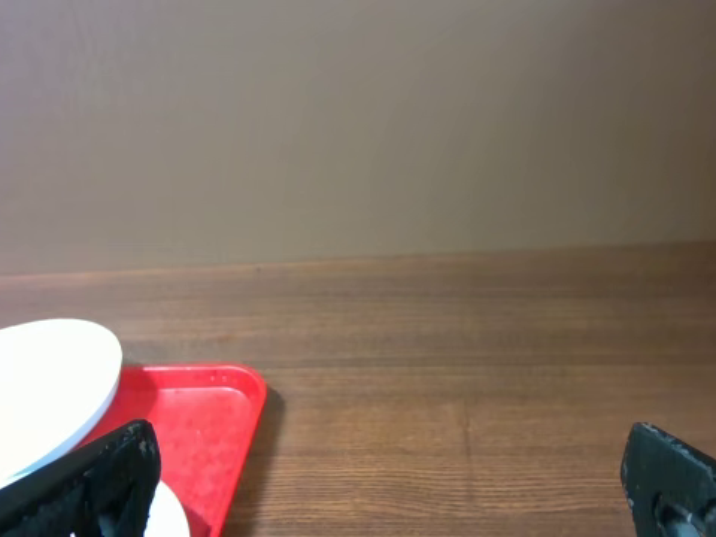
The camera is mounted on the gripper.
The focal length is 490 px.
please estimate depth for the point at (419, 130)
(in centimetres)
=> 55.9 cm
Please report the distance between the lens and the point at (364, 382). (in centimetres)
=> 40.3 cm
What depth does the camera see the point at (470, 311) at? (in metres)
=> 0.492 m
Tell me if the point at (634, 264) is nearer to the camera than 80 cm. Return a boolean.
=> True
